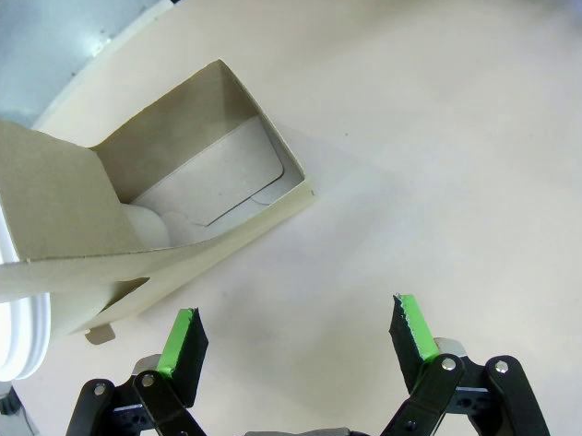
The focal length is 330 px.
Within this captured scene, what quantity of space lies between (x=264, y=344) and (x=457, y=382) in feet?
0.582

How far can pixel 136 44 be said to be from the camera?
0.281 m

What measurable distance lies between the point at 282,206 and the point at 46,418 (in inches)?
14.33

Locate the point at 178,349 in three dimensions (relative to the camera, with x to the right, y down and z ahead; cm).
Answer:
(-3.8, 4.5, 10.3)

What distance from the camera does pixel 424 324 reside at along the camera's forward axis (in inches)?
4.53

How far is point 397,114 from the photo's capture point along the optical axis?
24.3 cm

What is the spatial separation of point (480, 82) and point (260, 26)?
199 millimetres

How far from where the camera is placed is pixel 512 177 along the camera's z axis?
0.747ft

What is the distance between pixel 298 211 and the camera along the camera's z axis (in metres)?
0.245

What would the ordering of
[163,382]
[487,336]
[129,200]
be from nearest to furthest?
[163,382]
[487,336]
[129,200]

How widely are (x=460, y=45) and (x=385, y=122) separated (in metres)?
0.111

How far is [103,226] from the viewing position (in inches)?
5.41

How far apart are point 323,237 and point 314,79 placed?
12.6 centimetres

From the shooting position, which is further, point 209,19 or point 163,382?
point 209,19

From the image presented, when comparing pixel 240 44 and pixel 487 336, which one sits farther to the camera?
pixel 240 44

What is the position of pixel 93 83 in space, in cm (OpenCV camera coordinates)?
(-20.3, -13.9, 28.4)

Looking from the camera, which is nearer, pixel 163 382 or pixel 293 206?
pixel 163 382

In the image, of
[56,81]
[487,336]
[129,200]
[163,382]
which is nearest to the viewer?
[163,382]

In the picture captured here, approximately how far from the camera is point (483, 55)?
23.9cm

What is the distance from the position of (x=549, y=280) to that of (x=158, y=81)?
38.3cm

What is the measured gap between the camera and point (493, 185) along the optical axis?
0.229 m

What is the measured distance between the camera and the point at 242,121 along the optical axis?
0.832ft

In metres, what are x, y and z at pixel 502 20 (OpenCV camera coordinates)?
(0.207, -0.195, 0.240)
